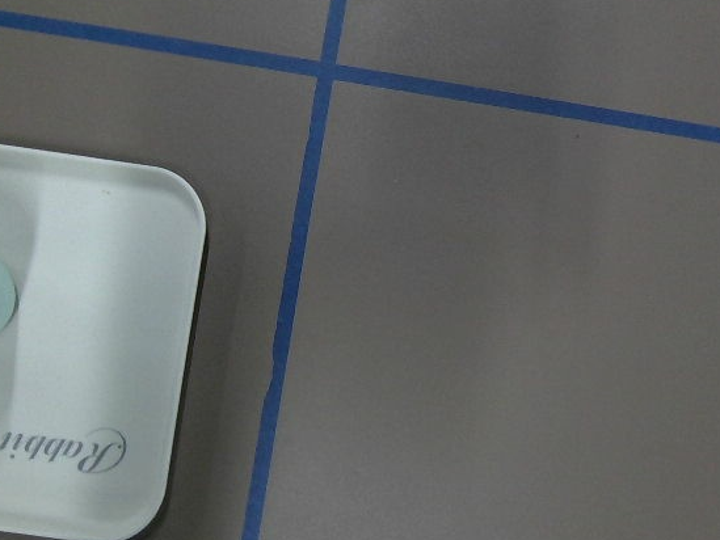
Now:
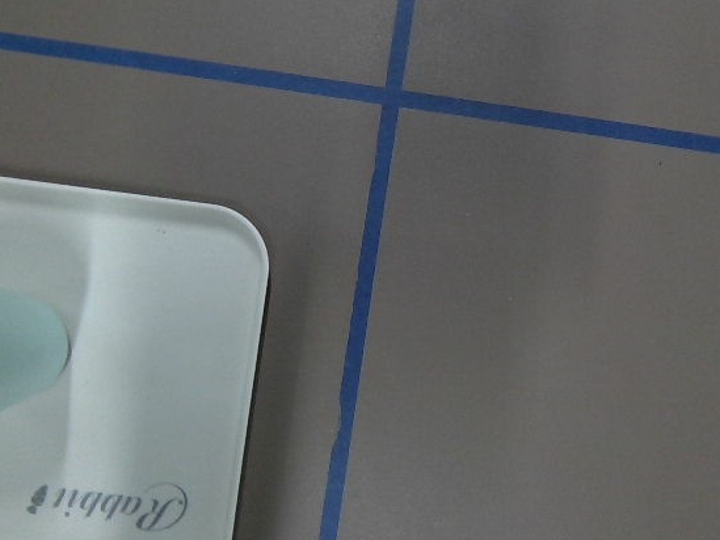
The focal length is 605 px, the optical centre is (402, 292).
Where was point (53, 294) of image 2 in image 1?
[2, 249]
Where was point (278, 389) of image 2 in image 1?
[214, 342]
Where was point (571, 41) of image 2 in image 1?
[495, 21]
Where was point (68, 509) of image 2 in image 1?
[13, 451]
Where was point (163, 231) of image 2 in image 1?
[107, 192]
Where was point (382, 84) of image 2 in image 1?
[317, 58]
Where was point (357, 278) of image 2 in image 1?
[290, 239]
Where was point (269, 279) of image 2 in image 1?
[206, 239]
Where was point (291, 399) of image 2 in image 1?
[226, 351]
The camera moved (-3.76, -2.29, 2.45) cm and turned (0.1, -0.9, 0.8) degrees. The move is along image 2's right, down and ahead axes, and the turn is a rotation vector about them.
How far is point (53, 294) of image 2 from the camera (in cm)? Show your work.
Match in image 1: (2, 249)
Lens distortion: small
With the camera's turn undone = (2, 249) rotated by (-0.1, 0.9, -0.8) degrees = (15, 256)
Disparity in x = 15 - 53 = -38 px
Pixels from centre = 15 - 402 = -387 px
Depth = (focal length · move right - pixels from centre · move ahead) / disparity = (605 · (-3.76) - (-387) · 2.45) / (-38) = (-2274.8 - (-948.15)) / (-38) = -1326.65 / (-38) = 34.9 cm
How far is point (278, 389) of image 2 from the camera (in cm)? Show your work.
Match in image 1: (214, 342)
Lens distortion: small
With the camera's turn undone = (214, 342) rotated by (-0.1, 0.9, -0.8) degrees = (225, 345)
Disparity in x = 225 - 278 = -53 px
Pixels from centre = 225 - 402 = -177 px
Depth = (focal length · move right - pixels from centre · move ahead) / disparity = (605 · (-3.76) - (-177) · 2.45) / (-53) = (-2274.8 - (-433.65)) / (-53) = -1841.15 / (-53) = 34.7 cm
